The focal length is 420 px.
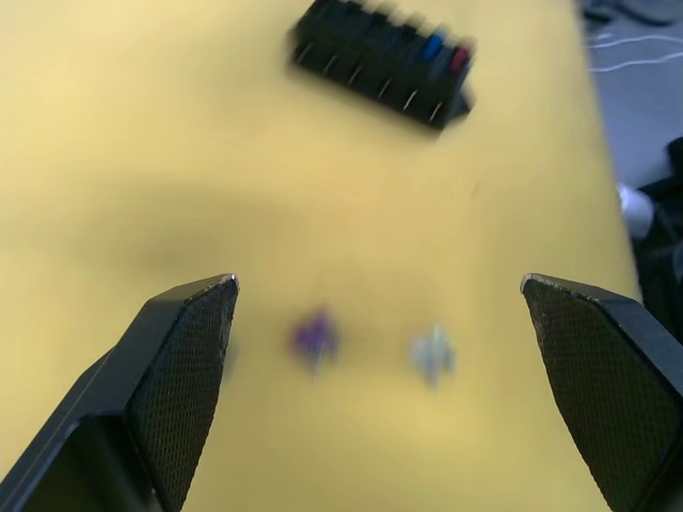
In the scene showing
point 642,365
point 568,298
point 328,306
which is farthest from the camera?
point 328,306

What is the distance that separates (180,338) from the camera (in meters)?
0.070

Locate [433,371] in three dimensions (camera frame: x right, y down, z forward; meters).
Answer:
(0.036, 0.047, 0.165)

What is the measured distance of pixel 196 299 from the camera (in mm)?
77

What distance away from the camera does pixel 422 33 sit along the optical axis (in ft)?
0.739

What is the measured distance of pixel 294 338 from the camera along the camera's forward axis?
0.165 m

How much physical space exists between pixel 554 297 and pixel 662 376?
3.0 centimetres

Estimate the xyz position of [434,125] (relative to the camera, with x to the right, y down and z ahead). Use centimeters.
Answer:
(5.1, -6.9, 22.9)

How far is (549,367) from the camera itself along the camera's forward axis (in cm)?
9.1

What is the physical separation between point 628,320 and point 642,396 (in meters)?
0.013

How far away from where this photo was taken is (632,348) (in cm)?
6.6

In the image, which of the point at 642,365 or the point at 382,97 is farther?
the point at 382,97

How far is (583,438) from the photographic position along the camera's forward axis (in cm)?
7.7

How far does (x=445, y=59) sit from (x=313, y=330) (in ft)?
0.512

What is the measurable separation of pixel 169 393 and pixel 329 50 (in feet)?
0.669

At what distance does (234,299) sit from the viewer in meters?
0.099

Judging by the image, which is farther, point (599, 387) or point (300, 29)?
point (300, 29)

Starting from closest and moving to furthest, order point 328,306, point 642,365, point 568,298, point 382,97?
point 642,365
point 568,298
point 328,306
point 382,97

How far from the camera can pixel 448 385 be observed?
16.0 cm

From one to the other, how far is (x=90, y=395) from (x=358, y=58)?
20.7 cm

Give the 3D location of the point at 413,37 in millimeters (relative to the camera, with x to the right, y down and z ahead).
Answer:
(38, -114, 223)

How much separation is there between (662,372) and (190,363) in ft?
0.244

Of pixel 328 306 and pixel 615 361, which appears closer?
pixel 615 361
